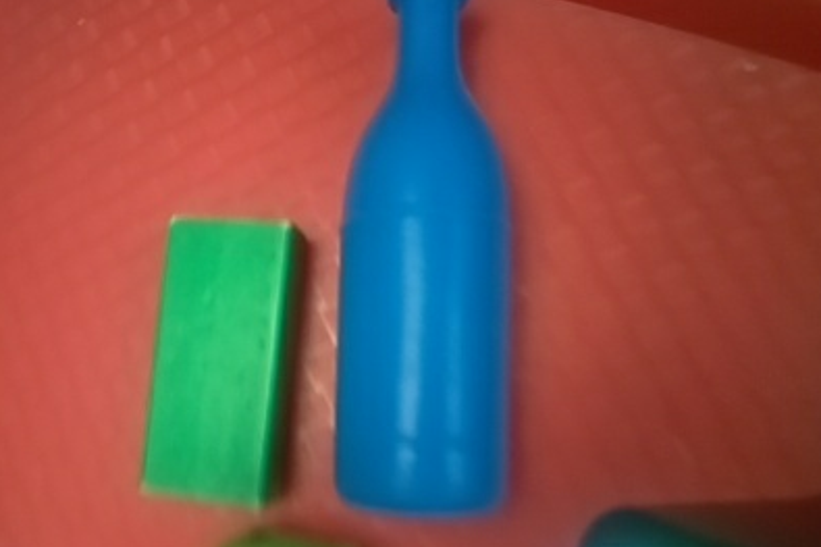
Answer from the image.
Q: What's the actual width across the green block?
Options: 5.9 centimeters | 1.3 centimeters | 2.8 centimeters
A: 2.8 centimeters
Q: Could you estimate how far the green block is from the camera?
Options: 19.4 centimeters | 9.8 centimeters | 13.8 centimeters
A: 13.8 centimeters
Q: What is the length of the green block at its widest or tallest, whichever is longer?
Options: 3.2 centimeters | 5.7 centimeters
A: 5.7 centimeters
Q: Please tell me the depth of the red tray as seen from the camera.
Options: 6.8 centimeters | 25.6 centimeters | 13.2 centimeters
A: 13.2 centimeters
